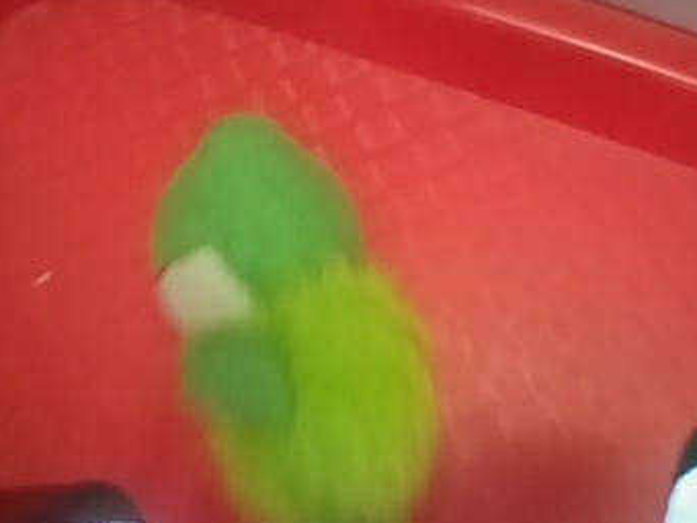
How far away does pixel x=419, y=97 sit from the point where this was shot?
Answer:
I'd estimate 13.3 cm.
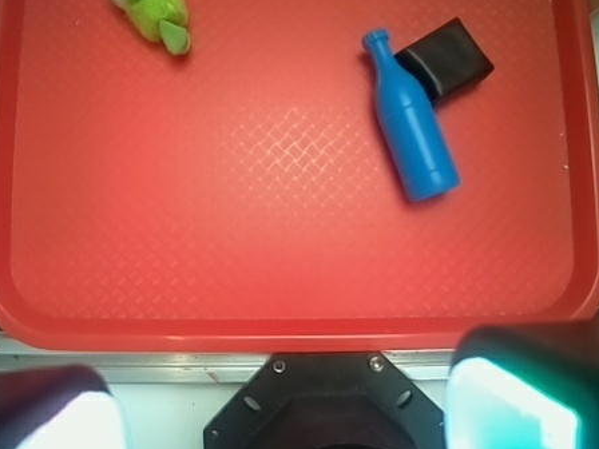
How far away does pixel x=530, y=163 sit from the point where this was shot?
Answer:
I'd estimate 29.5 cm.
